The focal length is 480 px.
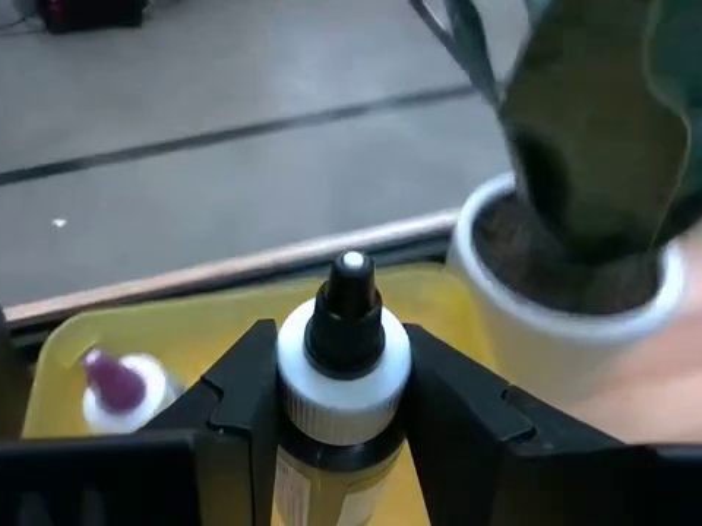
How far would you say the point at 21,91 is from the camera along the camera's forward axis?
1.704 m

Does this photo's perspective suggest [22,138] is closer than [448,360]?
No

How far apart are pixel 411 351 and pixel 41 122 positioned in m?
1.939

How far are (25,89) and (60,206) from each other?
730 mm

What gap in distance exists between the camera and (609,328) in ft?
0.631

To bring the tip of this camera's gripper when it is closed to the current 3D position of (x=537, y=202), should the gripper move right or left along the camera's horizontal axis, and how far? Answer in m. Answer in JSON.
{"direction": "right", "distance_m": 0.067}

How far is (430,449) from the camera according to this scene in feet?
0.275

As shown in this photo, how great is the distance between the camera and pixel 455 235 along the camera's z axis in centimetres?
22.6

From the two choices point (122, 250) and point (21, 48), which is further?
point (21, 48)

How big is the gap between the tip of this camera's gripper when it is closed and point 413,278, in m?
0.118

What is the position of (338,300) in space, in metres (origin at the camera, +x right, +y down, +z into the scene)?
(-0.002, 0.006, 0.082)

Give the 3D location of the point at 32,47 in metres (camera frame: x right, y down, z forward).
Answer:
(-1.356, -0.922, 1.897)

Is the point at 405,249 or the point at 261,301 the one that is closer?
the point at 261,301

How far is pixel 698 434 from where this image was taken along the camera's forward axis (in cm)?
24.3

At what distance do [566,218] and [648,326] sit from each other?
0.061m

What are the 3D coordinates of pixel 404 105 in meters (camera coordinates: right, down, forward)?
(0.181, -0.543, 1.660)

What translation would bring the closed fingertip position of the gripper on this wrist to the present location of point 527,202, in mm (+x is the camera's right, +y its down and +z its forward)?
(66, -43, 75)

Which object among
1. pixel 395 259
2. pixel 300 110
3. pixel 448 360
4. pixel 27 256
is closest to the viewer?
pixel 448 360

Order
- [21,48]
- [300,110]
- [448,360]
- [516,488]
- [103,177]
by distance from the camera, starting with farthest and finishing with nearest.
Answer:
[21,48]
[300,110]
[103,177]
[448,360]
[516,488]

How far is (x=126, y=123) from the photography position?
62.62 inches

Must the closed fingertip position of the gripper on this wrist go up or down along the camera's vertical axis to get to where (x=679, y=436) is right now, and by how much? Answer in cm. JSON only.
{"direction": "down", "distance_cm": 6.4}

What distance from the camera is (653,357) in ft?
0.881

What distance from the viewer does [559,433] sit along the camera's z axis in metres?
0.065

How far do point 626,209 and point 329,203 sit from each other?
4.051ft

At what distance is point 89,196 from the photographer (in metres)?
1.369

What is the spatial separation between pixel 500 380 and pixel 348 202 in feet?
4.304

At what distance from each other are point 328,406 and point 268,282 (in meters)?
0.193
